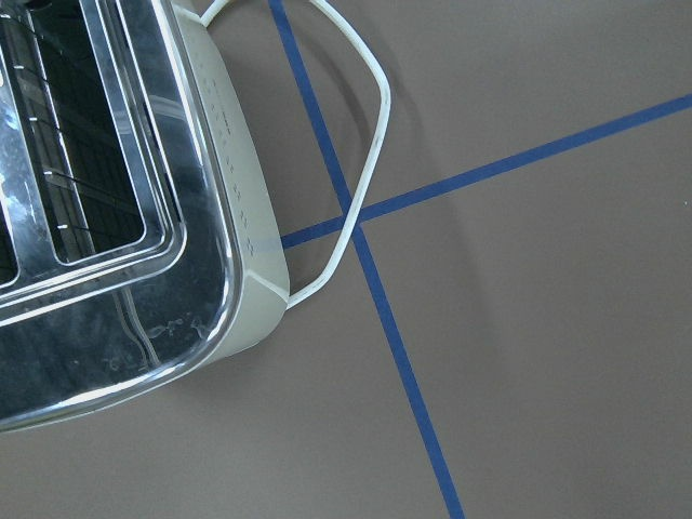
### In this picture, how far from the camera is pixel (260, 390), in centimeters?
37.0 cm

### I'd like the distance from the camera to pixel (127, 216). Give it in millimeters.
291 mm

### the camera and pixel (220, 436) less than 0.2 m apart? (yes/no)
no

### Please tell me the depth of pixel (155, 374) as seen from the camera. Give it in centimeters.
19.3 cm

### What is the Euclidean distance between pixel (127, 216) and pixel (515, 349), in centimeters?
27.8 cm

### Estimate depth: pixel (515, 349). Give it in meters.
0.368 m

